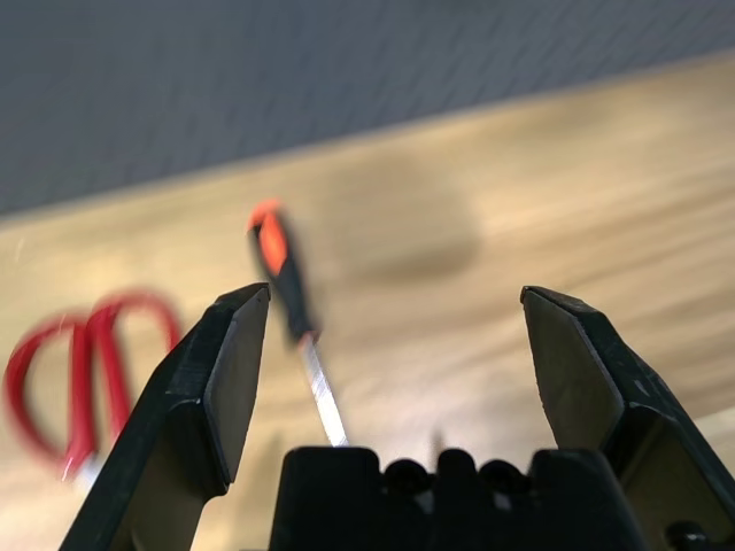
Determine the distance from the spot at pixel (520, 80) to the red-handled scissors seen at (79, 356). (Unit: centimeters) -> 32 cm
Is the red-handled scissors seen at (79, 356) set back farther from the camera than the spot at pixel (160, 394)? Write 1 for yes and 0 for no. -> 1
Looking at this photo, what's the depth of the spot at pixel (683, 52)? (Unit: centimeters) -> 34 cm
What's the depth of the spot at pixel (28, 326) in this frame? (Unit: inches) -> 10 in
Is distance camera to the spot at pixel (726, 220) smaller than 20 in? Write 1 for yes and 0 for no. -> 1
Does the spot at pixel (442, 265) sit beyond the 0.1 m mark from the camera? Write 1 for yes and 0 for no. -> 1
